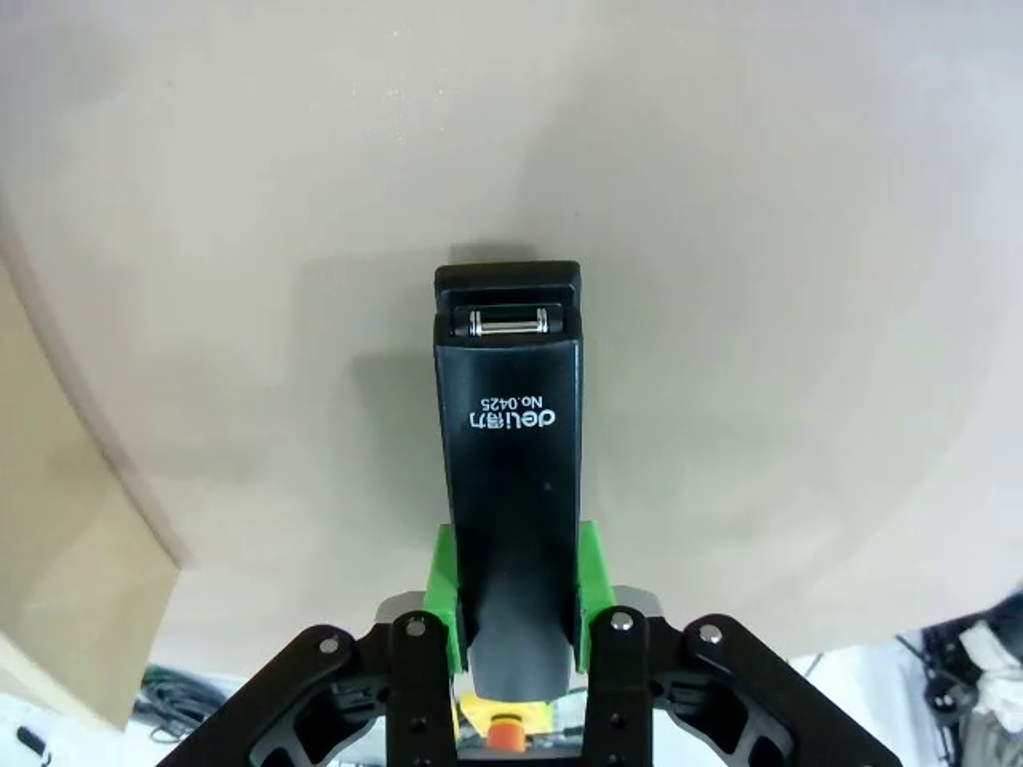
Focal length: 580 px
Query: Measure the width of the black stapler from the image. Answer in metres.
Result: 0.027 meters.
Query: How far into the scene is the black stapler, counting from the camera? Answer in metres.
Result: 0.115 meters.
